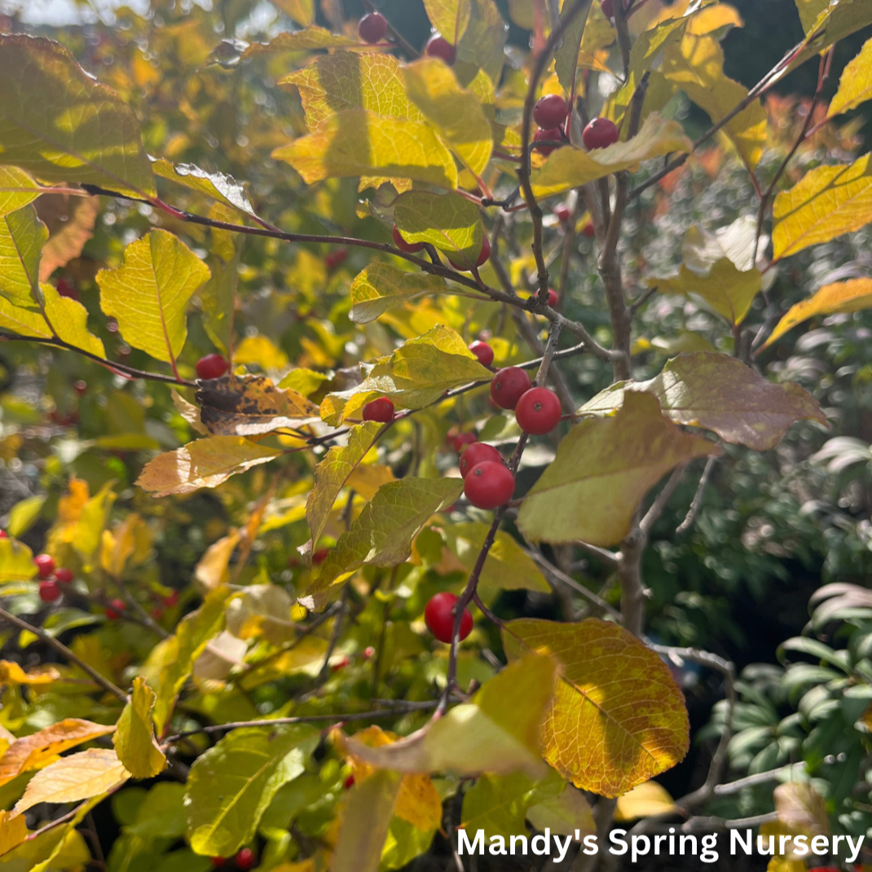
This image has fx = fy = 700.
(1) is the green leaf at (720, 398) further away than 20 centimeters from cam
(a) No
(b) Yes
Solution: a
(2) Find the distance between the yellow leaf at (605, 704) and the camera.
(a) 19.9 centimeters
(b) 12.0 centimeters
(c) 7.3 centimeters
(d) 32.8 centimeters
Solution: b
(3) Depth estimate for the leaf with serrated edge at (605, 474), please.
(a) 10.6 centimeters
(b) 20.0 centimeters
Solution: a
